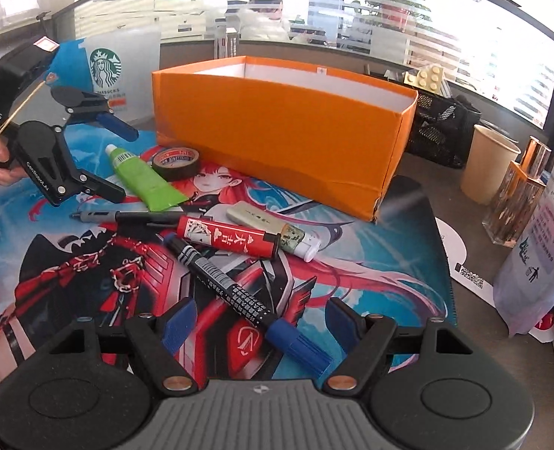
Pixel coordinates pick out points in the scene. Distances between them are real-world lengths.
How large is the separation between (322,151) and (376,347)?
0.185 metres

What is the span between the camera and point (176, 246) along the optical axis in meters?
0.195

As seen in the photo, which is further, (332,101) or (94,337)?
(332,101)

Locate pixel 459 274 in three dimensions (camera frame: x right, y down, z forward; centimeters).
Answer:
(16.0, 4.1, 20.4)

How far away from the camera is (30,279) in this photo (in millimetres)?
157

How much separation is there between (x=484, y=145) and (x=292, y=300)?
0.309 meters

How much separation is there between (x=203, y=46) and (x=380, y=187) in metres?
0.530

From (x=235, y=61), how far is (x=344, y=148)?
11.77 inches

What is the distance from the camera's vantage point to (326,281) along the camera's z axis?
19.0 cm

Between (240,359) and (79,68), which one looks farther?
(79,68)

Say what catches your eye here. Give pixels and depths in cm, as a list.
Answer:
- grey pen (127, 216): 21.4 cm
- printed mat (363, 271): 20.0 cm
- pale tube (273, 228): 21.4 cm
- red tube (228, 237): 20.0 cm
- blue-capped marker (247, 299): 16.5 cm
- green tube (144, 178): 25.4 cm

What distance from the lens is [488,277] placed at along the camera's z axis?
0.203 m

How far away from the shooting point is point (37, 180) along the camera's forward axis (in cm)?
16.2

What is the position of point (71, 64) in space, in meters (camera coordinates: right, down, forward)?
(-0.473, -0.389, 0.442)

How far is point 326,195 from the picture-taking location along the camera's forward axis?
0.251 metres

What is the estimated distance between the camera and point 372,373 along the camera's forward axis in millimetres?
61

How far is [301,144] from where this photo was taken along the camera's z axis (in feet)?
0.770

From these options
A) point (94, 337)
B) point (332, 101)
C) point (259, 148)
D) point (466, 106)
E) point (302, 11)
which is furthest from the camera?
point (302, 11)
